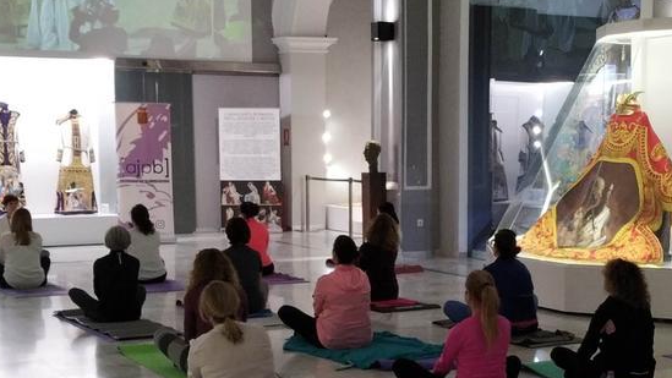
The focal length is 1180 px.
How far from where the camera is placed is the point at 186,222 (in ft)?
67.3

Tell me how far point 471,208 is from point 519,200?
418 centimetres

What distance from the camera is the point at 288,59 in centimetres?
2063

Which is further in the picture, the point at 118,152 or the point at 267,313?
the point at 118,152

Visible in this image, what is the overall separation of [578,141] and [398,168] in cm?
487

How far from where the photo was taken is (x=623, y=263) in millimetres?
7276

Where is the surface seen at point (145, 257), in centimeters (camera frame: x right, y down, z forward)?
(-209, 76, 1320)

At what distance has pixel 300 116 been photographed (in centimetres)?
2080

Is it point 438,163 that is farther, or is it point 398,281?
point 438,163

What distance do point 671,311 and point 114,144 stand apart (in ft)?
36.4

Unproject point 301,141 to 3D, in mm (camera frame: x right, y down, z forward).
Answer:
(-587, -827, 20925)

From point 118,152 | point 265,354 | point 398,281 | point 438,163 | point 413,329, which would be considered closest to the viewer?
point 265,354

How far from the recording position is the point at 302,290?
13.1 m

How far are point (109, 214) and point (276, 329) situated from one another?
9149 mm

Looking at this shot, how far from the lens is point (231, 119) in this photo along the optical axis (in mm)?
20477

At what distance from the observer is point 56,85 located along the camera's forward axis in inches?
748

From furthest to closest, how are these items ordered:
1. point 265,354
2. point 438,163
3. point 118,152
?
point 118,152 > point 438,163 > point 265,354

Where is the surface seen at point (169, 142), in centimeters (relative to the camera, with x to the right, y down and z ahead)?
(-274, -76, 2001)

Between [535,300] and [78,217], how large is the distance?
10.7 m

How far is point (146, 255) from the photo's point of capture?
13163mm

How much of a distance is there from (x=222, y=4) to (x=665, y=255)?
11566mm

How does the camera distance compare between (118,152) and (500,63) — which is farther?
(118,152)

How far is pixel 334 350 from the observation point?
29.9 ft
